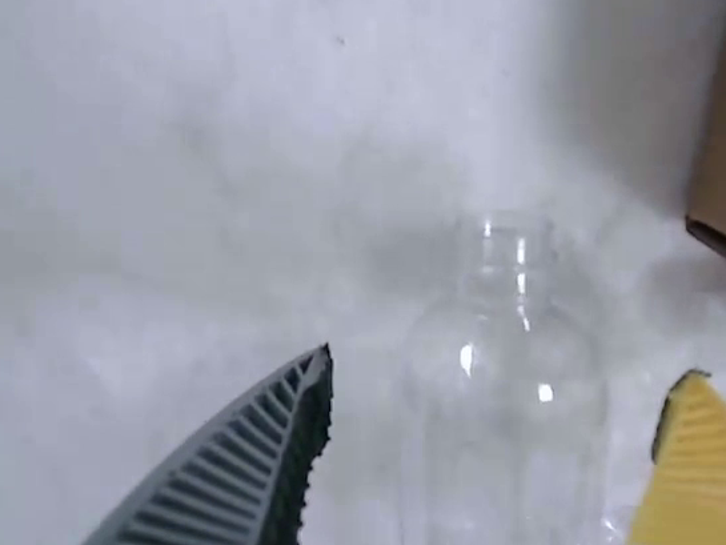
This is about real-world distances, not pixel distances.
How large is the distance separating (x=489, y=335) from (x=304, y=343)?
42 millimetres

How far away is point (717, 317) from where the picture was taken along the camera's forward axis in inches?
5.22

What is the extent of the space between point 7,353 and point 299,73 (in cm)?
9.4

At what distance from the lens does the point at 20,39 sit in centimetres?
11.9

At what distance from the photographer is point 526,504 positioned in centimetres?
15.0

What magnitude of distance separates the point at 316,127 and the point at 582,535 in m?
0.121

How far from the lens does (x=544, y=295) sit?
13.3 cm

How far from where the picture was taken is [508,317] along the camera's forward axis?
0.135 m

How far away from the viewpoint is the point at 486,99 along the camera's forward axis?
119 mm

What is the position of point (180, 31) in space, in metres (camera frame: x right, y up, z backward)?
(-0.035, 0.046, -0.117)

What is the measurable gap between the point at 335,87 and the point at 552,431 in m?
0.093

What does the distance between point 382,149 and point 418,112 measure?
0.034 feet

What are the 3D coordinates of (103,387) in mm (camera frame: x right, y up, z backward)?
(-61, -27, -144)

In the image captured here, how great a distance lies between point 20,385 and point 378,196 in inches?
3.79

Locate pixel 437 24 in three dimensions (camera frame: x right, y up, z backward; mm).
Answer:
(14, 47, -115)

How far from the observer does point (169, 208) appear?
0.129 meters

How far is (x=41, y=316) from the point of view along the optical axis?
5.45 inches

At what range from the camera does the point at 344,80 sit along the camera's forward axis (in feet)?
0.390
